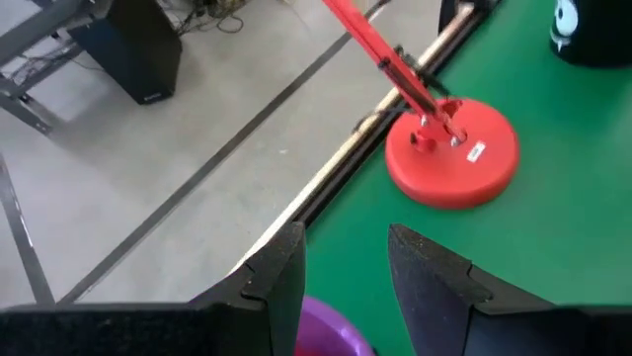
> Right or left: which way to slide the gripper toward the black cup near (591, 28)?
right
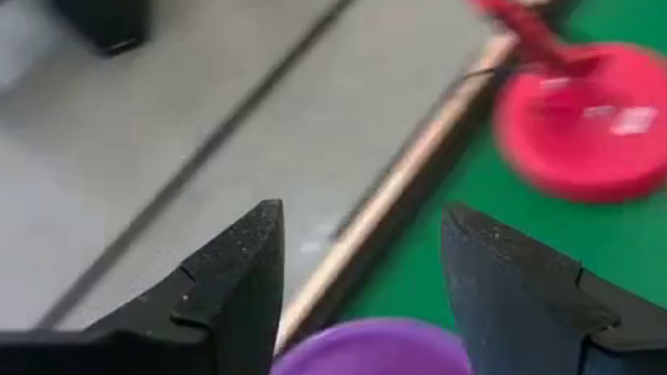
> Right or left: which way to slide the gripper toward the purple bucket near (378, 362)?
right
